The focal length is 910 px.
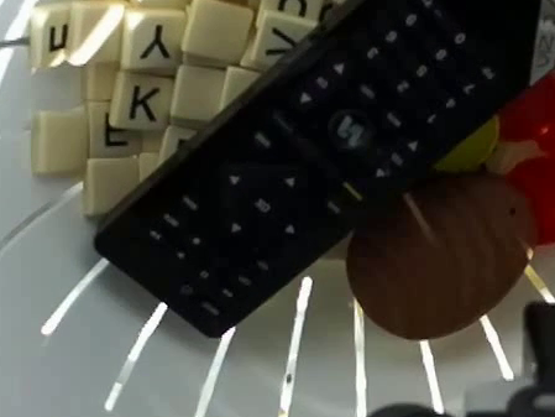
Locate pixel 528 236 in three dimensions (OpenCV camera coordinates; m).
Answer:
(0.086, 0.010, 0.304)

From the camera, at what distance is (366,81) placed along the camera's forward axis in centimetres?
27.4

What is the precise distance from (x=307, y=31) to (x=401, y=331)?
0.11 m

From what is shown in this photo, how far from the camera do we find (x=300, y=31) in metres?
0.29

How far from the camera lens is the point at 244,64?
29.5 cm

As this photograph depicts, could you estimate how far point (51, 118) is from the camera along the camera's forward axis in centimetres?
29.0

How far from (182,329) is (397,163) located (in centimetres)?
9.9

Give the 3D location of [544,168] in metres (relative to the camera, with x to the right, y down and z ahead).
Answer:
(0.092, -0.014, 0.306)

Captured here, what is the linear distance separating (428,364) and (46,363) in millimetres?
130

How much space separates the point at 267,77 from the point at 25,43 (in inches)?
2.68

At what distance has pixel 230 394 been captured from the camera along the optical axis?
0.32 m

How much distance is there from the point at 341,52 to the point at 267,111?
0.03 metres

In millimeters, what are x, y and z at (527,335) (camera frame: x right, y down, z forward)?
(42, 22, 149)

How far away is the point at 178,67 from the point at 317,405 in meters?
0.13

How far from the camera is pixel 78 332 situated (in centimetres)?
29.8

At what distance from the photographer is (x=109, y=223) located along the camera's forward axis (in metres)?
0.30

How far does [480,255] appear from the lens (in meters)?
0.30

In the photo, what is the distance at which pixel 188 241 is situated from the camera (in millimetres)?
298
